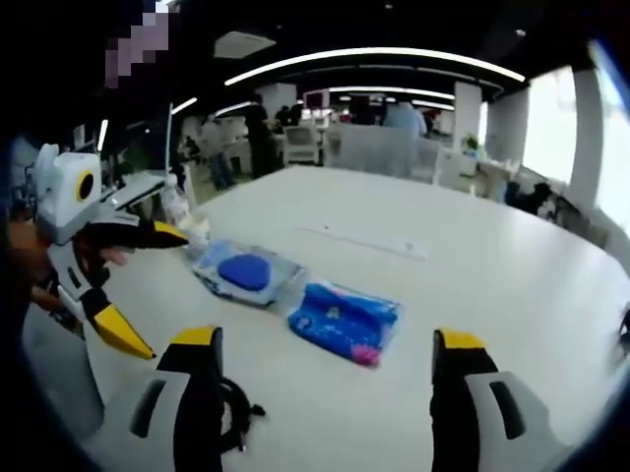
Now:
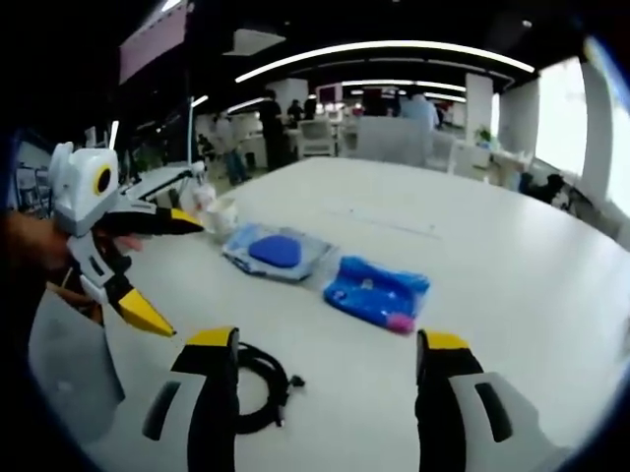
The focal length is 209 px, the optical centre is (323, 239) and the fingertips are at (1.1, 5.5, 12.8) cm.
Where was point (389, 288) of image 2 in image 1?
[356, 318]
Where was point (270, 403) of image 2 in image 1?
[233, 429]
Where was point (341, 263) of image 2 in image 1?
[306, 289]
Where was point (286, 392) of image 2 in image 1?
[248, 420]
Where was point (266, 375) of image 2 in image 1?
[230, 401]
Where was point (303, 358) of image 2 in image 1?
[266, 387]
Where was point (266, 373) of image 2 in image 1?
[230, 399]
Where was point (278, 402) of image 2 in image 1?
[241, 428]
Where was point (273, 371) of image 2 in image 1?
[236, 398]
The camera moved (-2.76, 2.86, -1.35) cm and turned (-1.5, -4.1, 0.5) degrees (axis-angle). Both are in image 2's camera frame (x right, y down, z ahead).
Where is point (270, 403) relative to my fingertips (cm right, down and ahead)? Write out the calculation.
In image 1: (233, 429)
Lens distortion: too large to triangulate
Depth ≈ 15.3 cm
Right of the camera ≈ -5.3 cm
Down from the camera ≈ 16.1 cm
From the fingertips = (right, down, depth) − fingertips = (-5.3, 16.1, 15.3) − (1.1, 5.5, 12.8) = (-6.4, 10.6, 2.5) cm
Between the fingers? no
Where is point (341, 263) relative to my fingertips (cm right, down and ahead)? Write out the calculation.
In image 1: (306, 289)
Lens distortion: too large to triangulate
Depth ≈ 28.7 cm
Right of the camera = (x − centre x) × depth ÷ focal length = (341 − 323) × 28.7 ÷ 209 = 2.5 cm
Down from the camera = (y − centre y) × depth ÷ focal length = (263 − 239) × 28.7 ÷ 209 = 3.3 cm
From the fingertips = (right, down, depth) − fingertips = (2.5, 3.3, 28.7) − (1.1, 5.5, 12.8) = (1.4, -2.2, 15.9) cm
Between the fingers? no
